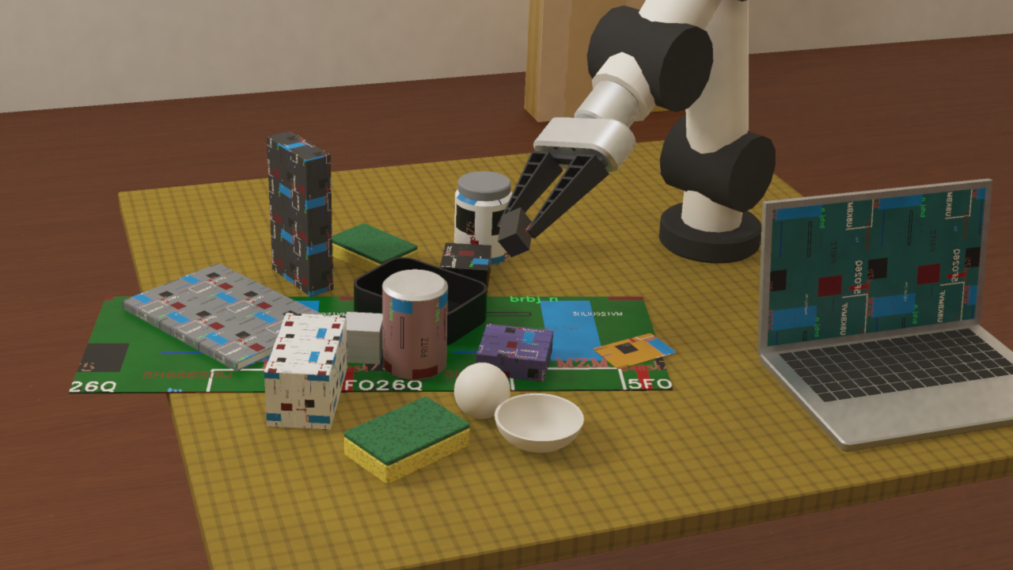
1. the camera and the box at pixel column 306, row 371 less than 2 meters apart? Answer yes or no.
Yes.
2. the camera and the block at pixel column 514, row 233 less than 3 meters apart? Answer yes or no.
Yes.
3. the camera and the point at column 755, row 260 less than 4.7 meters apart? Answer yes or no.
Yes.
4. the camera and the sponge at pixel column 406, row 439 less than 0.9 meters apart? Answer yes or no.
No.
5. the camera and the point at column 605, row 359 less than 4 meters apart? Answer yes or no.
Yes.
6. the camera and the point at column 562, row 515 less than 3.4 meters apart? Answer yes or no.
Yes.
